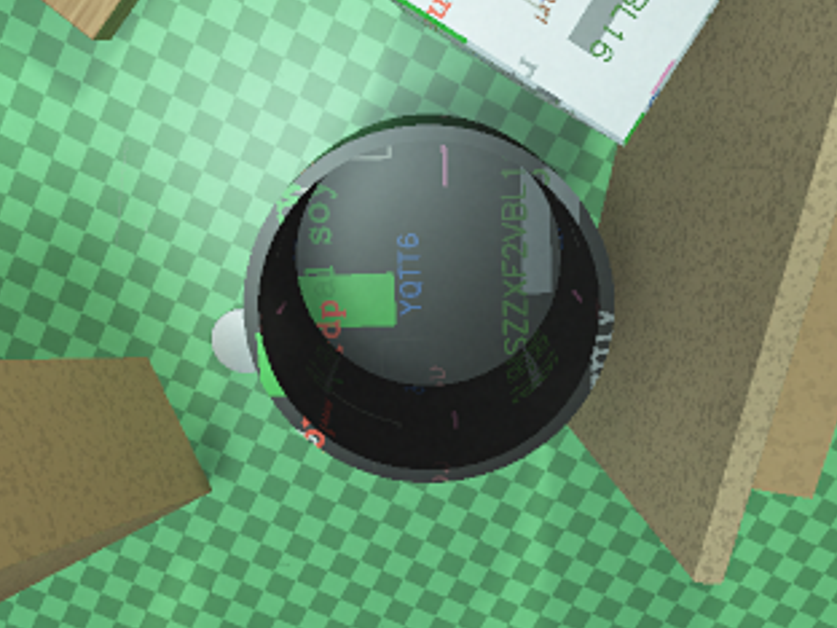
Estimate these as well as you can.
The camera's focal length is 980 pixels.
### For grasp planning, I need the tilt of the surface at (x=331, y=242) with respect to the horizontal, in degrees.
0

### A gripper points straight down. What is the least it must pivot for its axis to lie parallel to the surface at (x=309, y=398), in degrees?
1

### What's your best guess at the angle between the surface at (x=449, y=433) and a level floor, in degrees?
89

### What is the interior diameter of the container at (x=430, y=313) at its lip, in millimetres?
90

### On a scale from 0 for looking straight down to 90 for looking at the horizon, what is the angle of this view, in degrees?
16

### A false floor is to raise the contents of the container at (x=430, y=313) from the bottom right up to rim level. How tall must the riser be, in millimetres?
61

